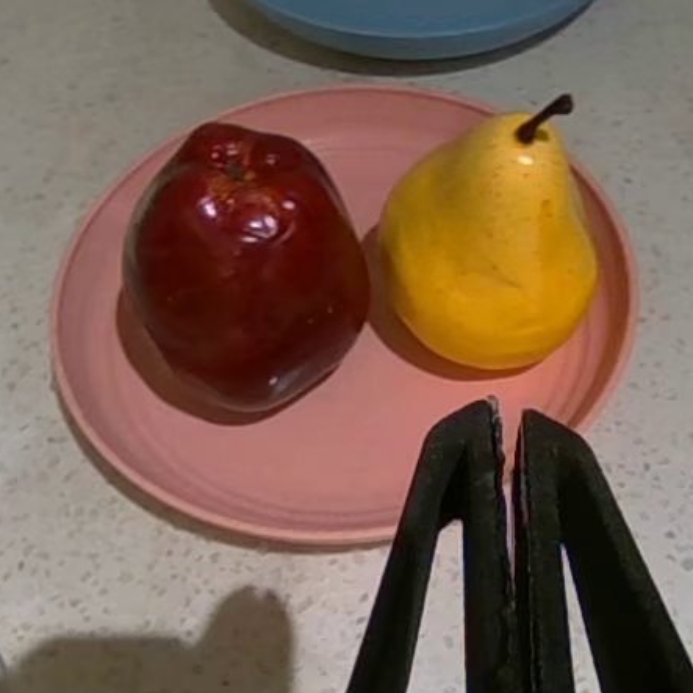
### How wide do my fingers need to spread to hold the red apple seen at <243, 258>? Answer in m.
0.068 m.

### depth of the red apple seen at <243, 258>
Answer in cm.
28.0 cm.

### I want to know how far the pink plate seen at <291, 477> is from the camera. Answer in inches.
13.0 in.

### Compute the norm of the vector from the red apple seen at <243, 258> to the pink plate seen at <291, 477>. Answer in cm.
7.8 cm.

